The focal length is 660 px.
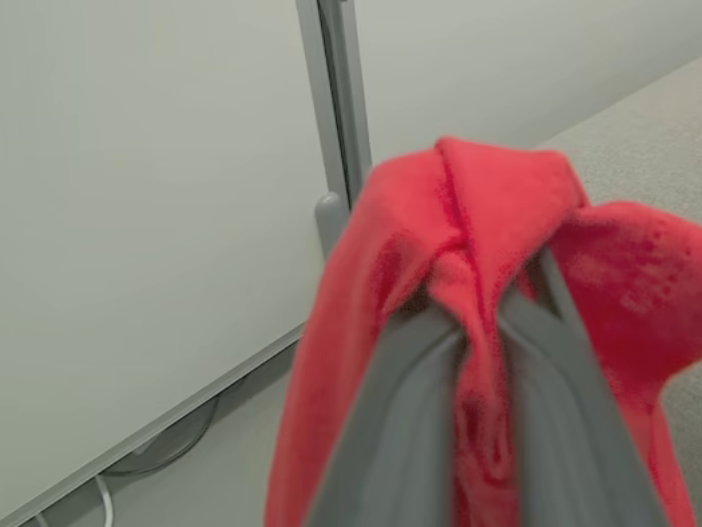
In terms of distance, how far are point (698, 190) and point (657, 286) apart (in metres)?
0.464

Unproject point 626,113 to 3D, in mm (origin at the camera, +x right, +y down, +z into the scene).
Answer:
(296, -161, 655)

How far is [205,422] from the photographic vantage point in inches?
35.07

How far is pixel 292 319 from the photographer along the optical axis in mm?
871

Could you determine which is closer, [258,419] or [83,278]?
[83,278]

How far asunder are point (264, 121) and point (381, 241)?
66.8cm

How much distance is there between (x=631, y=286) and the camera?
0.307 feet

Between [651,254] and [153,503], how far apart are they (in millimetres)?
806

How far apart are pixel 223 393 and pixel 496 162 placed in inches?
34.30

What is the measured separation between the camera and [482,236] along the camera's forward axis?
81 mm

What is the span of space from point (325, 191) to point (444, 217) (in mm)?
746

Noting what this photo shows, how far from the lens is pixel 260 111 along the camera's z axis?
2.372 ft

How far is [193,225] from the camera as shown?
28.76 inches

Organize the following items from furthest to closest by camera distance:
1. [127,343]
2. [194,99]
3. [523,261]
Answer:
1. [127,343]
2. [194,99]
3. [523,261]

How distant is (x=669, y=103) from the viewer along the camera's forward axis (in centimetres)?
64.8

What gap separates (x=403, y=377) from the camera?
0.238ft

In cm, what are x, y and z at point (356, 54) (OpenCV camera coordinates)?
(0.5, -24.7, 76.6)

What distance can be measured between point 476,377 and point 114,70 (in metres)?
0.615

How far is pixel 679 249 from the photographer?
0.294 feet

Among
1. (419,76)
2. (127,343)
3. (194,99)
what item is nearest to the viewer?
(194,99)

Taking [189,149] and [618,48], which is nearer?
[189,149]

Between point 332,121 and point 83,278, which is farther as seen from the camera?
point 332,121

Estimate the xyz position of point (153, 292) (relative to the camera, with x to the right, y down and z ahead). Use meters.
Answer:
(-0.197, 0.026, 0.738)
